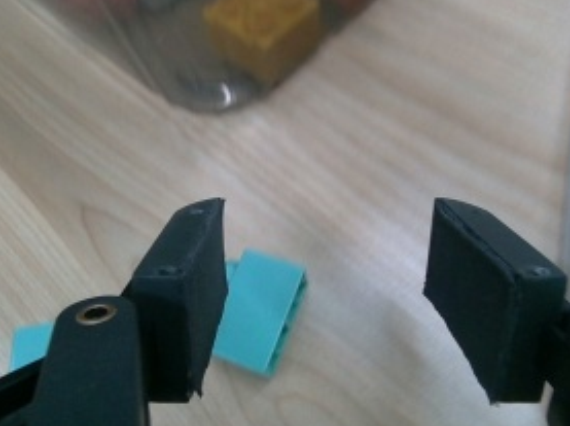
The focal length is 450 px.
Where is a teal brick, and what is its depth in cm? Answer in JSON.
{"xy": [260, 309], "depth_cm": 12.8}
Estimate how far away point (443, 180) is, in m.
0.153
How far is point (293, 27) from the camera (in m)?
0.163
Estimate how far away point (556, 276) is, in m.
0.068
